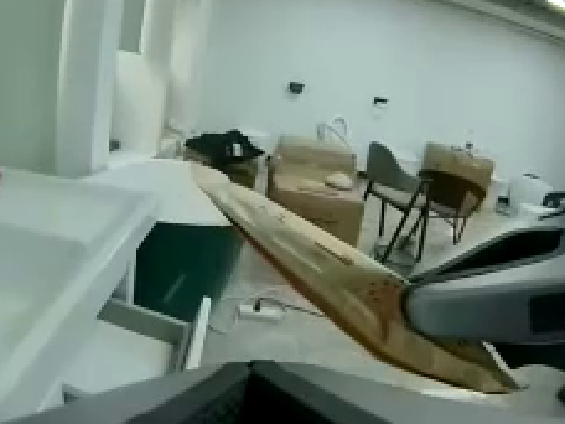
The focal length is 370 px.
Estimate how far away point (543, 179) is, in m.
4.631
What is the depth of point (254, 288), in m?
1.912
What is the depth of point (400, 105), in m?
4.537
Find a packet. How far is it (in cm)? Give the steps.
Position in the image: (323, 269)
Endpoints: (324, 313), (370, 257)
Size in pixels = √((370 − 324)² + (313 − 257)²) = 72 px
Physical size ≈ 3.6 cm
Distance = focal length × physical size ÷ size in pixels = 370 × 3.6 ÷ 72 = 18.5 cm
